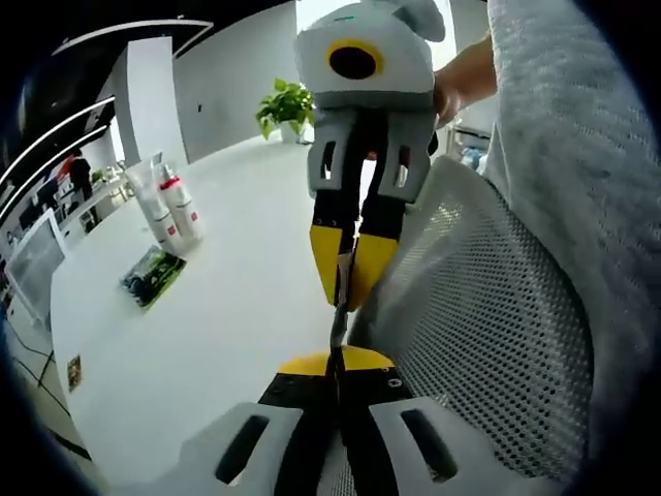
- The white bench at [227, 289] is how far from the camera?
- Depth: 26.7 centimetres.
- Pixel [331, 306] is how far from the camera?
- Depth: 24.3 centimetres.
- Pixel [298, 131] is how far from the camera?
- Depth: 100.0 centimetres.
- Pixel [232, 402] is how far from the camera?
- Depth: 15.1 centimetres.
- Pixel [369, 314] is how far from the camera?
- Depth: 23.1 centimetres.
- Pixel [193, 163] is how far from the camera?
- Depth: 101.4 centimetres.
